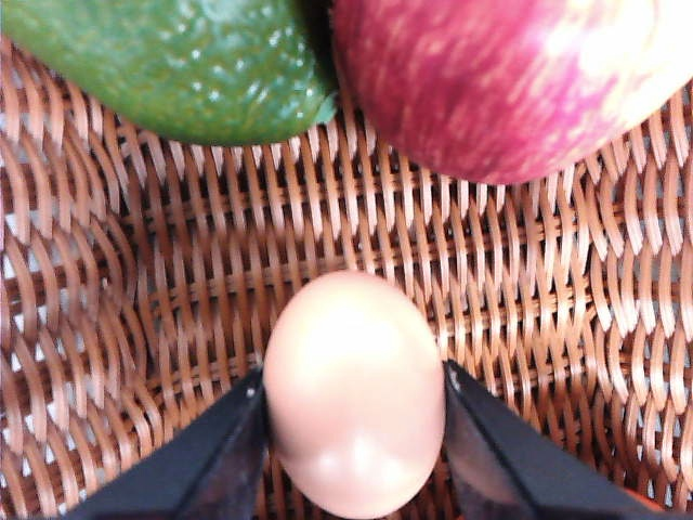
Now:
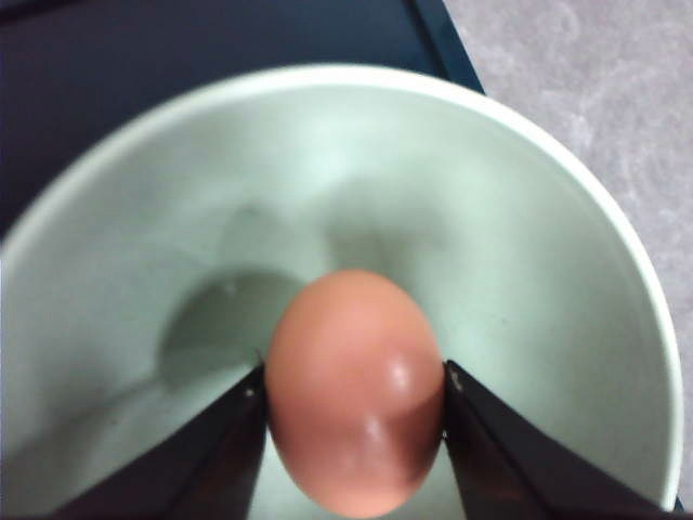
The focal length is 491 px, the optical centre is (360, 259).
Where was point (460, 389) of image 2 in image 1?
on the gripper
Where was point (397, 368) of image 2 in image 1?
moved
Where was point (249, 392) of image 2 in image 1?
on the gripper
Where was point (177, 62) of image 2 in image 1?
out of view
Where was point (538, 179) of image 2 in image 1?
out of view
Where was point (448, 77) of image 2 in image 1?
out of view
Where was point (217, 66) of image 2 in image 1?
out of view
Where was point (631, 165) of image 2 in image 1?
out of view
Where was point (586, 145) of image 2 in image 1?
out of view
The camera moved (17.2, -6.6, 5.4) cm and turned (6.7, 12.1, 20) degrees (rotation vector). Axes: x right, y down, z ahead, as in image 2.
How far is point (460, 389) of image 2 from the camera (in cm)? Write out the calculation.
Match in image 1: it moves with the camera, so can't triangulate
Depth ≈ 10.8 cm
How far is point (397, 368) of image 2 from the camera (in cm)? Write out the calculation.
Match in image 1: it moved, so can't triangulate
Depth ≈ 10.1 cm
